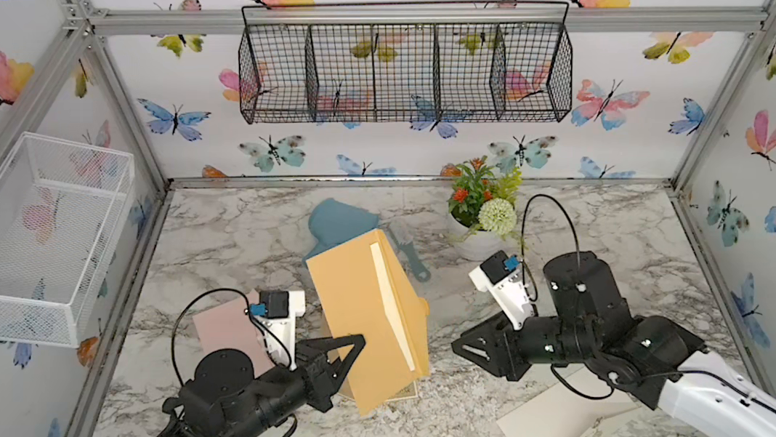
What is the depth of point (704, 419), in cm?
50.3
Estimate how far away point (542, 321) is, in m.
0.652
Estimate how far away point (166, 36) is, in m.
1.000
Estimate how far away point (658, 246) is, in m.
1.137
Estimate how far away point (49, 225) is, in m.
0.912
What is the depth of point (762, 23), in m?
0.948
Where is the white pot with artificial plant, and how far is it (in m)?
(482, 217), 0.966 m
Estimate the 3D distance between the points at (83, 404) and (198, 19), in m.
0.704
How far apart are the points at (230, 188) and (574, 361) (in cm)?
88.3
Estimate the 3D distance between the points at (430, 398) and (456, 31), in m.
0.629
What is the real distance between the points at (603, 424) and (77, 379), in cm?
90.2
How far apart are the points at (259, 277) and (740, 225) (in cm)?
94.5
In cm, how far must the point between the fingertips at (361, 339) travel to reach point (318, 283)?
10.0
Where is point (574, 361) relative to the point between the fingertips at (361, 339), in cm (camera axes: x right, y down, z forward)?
24.9, 1.0, -7.7
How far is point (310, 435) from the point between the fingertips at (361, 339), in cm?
27.2
